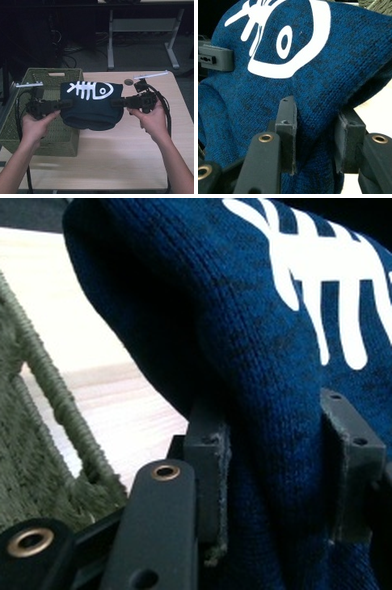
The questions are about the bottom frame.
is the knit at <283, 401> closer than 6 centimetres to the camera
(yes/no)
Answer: no
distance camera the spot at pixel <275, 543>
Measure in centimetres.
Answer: Somewhere near 8.6 centimetres.
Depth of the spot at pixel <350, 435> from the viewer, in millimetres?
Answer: I'd say 73 millimetres.
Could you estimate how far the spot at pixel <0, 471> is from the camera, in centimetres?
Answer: Maybe 26.8 centimetres.
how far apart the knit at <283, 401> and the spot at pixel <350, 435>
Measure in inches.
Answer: Roughly 0.6 inches in a straight line.
